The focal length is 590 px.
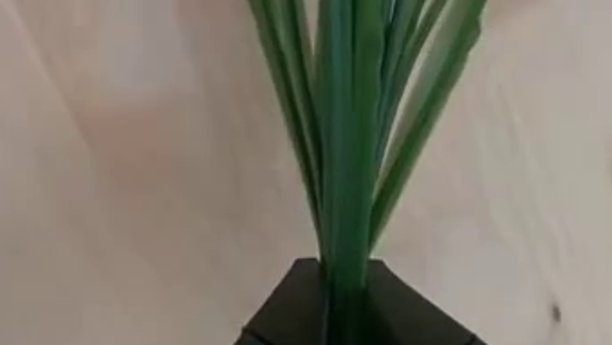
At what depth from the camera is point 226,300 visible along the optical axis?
16.3cm

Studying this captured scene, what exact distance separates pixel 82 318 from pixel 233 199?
0.170 ft

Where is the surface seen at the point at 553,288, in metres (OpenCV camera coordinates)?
(0.078, 0.037, 0.186)

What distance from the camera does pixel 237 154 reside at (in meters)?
0.161

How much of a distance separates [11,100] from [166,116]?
0.128ft

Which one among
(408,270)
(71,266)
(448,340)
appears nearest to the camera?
(448,340)

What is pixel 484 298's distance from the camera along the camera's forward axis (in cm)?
18.1

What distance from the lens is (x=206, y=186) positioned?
0.523 ft

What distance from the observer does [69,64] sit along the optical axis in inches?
5.87

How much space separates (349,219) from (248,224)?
0.065 meters

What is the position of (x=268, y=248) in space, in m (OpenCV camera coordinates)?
(-0.011, 0.021, 0.164)

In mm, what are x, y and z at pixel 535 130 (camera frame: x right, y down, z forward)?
(70, -13, 181)

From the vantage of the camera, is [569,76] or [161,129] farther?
[569,76]

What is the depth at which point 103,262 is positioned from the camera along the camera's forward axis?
6.09 inches

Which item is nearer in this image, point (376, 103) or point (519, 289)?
point (376, 103)

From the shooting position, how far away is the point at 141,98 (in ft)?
0.505

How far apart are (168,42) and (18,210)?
0.192 ft

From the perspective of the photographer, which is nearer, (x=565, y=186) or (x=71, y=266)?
(x=71, y=266)

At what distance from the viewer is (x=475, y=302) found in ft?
0.593

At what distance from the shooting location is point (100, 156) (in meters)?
0.152

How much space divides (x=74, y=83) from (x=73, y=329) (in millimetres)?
65

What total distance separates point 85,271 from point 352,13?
0.331 ft

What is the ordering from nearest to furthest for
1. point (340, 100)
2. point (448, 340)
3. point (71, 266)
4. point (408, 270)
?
point (448, 340)
point (340, 100)
point (71, 266)
point (408, 270)
